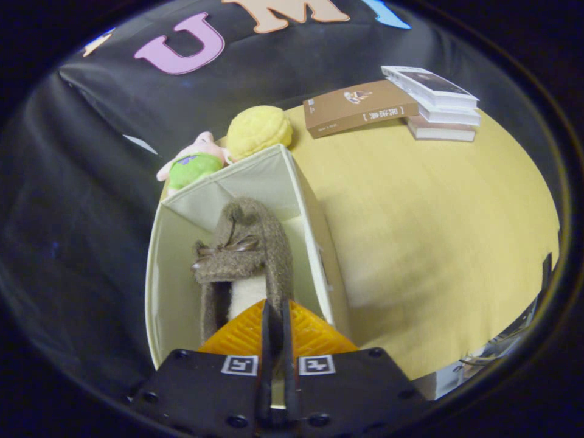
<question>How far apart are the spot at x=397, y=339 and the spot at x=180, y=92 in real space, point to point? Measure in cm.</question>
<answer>100.2</answer>
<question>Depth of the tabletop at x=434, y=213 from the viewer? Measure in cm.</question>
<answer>27.3</answer>
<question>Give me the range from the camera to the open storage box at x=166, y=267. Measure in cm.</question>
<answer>21.8</answer>
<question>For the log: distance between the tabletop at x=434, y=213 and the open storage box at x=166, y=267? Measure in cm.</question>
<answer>41.5</answer>
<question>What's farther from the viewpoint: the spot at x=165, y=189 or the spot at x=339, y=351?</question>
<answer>spot at x=165, y=189</answer>
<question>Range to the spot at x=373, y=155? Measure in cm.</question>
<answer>37.0</answer>
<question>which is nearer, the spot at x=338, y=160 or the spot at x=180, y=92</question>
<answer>spot at x=338, y=160</answer>
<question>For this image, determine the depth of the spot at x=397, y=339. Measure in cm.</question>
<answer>19.4</answer>
